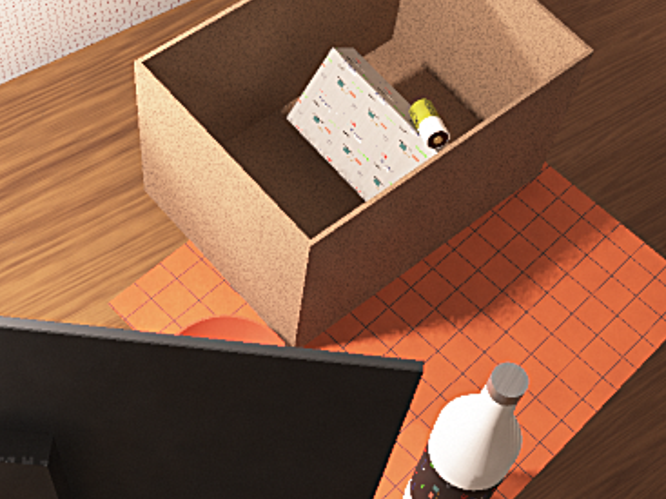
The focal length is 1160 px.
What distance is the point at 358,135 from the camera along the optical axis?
4.121 ft

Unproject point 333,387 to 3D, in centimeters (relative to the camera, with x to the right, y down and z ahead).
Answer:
(0.0, 9.1, 76.0)

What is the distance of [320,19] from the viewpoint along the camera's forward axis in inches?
51.29

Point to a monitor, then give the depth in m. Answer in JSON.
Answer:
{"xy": [71, 443], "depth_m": 0.881}

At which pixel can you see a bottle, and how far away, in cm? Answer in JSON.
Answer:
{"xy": [467, 456], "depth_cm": 96.8}

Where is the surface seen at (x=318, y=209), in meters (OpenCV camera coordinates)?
(-0.016, -0.045, 1.319)

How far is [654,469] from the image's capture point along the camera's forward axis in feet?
7.16

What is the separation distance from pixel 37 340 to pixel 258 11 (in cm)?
57.3

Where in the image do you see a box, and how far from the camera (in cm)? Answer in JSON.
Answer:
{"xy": [360, 124], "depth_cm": 125.3}

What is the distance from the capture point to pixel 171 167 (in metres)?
1.21

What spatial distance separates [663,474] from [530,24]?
122.5 cm

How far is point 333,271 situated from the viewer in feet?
3.70

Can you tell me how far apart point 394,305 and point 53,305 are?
36.5 centimetres

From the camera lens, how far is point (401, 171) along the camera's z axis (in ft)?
4.04

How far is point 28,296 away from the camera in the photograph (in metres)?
1.23

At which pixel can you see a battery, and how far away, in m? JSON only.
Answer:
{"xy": [429, 124], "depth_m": 1.196}

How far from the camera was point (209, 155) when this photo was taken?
3.627 ft
